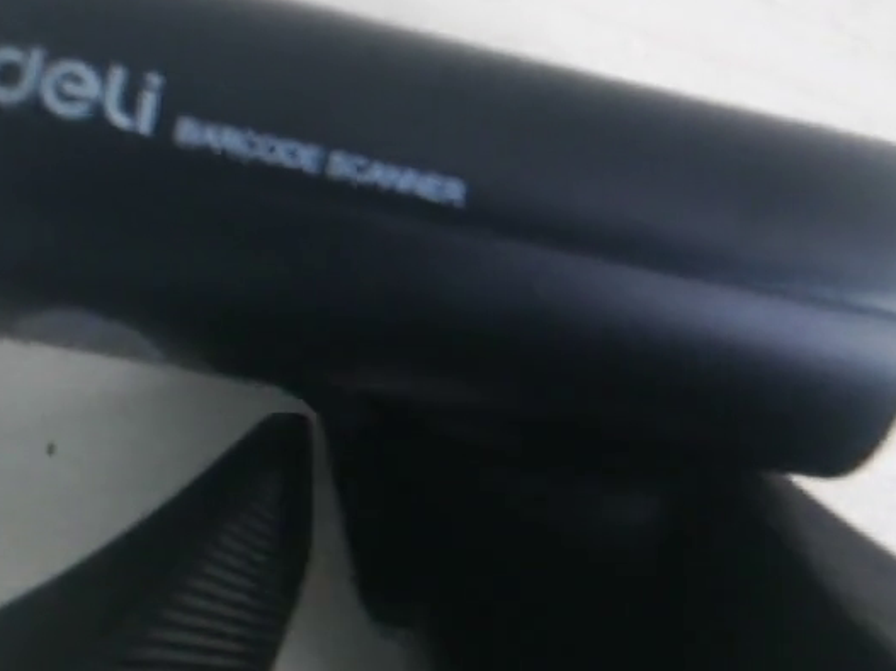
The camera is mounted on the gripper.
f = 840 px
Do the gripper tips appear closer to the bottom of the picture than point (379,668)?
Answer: no
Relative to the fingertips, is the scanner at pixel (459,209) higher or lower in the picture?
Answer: higher
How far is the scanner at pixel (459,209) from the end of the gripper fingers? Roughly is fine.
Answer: 0.05 m
